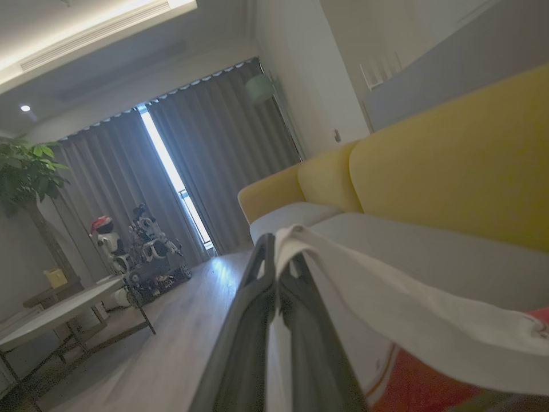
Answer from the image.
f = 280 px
1. From the camera, how far is the spot at pixel 23,193? A rough figure will do.
2.5 m
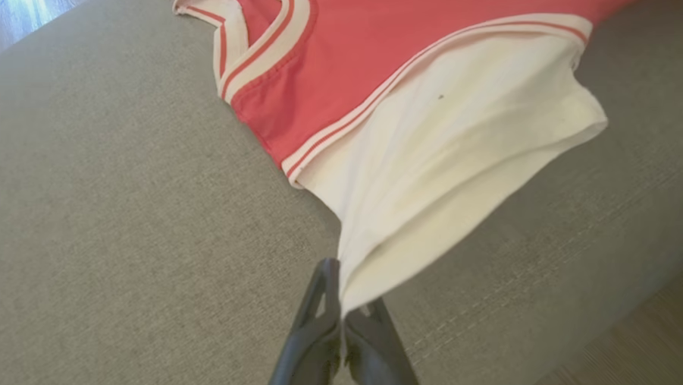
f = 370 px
2. From the camera, how far is the spot at pixel 17,348? A rough figure will do.
0.2 m
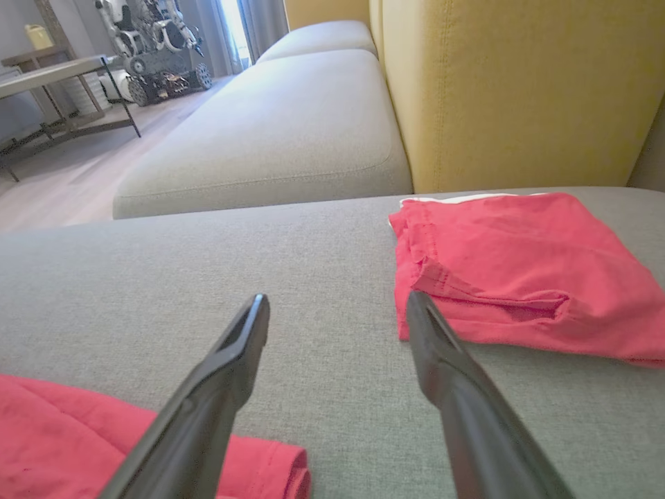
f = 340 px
3. From the camera, how far is the spot at pixel 202,173? A rough figure will do.
0.6 m
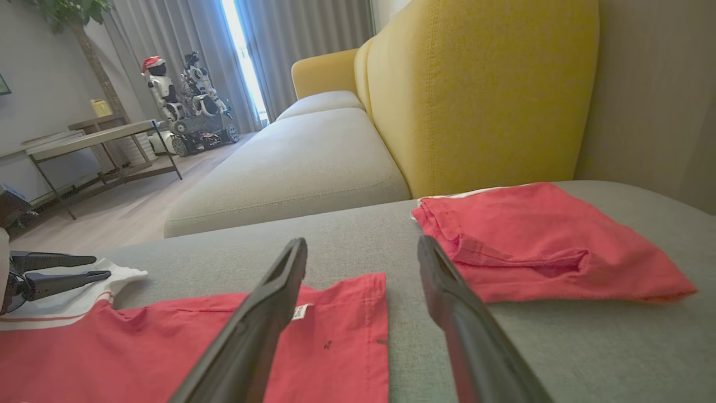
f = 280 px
4. From the camera, how far is the spot at pixel 575,291? A rough figure will do.
0.2 m
